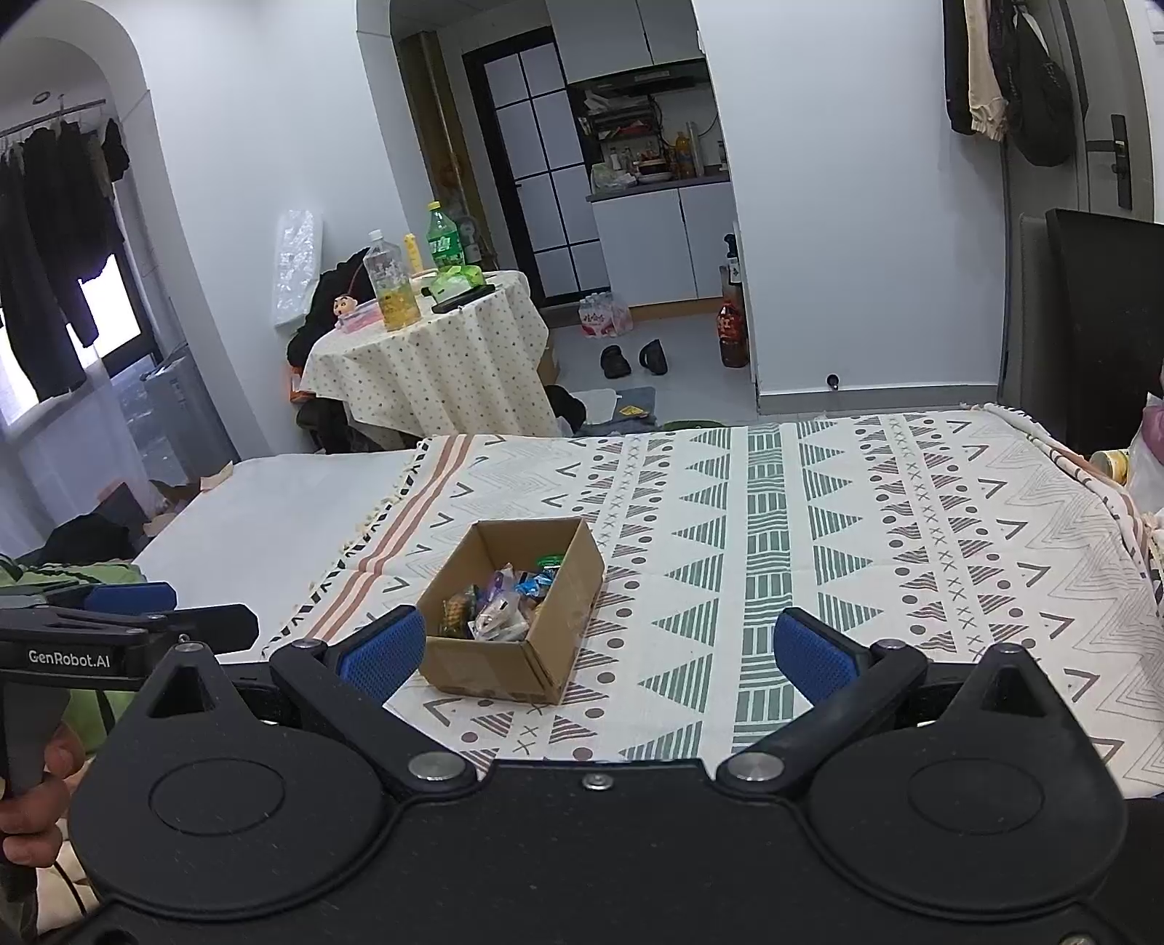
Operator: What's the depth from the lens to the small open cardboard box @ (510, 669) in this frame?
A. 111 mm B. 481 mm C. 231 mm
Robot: B
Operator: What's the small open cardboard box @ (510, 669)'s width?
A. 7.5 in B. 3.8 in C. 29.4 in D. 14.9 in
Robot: A
